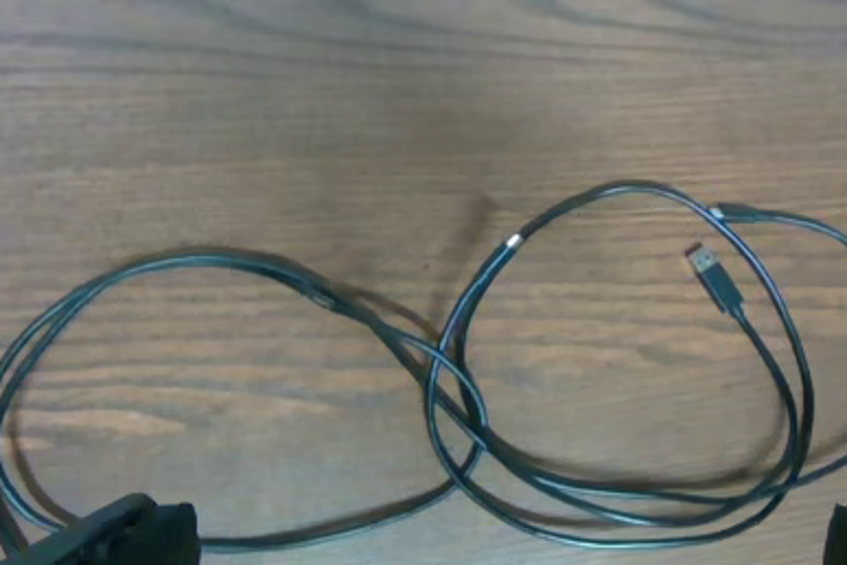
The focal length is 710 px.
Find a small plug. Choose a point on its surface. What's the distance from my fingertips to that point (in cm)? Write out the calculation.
Where the fingertips would meet: at (508, 541), depth ≈ 9.5 cm
Small plug: at (712, 274), depth ≈ 41.5 cm
Ahead = object depth - fingertip depth = 41.5 - 9.5 = 32.0 cm
Right of the fingertips ≈ 11.6 cm
Down from the fingertips ≈ -4.2 cm
Total distance = √(ahead² + right² + down²) = √(32.0² + 11.6² + (-4.2)²) = 34.3 cm
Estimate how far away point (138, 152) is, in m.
0.381
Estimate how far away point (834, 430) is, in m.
0.409
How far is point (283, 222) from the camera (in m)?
0.385
